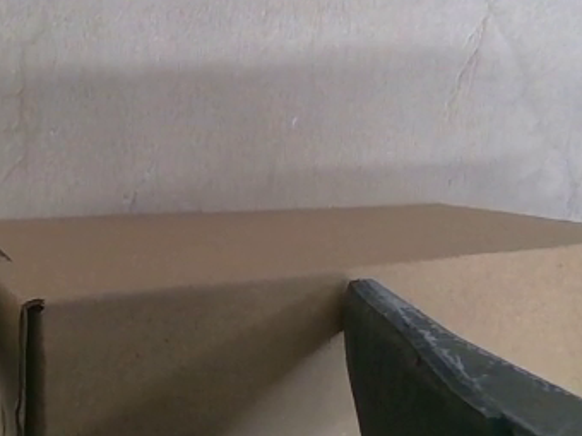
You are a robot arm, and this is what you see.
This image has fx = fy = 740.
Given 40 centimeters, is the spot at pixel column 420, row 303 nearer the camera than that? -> yes
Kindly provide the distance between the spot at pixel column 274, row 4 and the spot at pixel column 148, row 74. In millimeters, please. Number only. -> 49
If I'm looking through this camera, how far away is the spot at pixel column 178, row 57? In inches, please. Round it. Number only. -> 9
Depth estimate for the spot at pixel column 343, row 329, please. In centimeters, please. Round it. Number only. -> 15
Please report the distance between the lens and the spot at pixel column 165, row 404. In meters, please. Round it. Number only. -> 0.13
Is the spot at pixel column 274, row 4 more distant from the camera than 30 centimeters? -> no
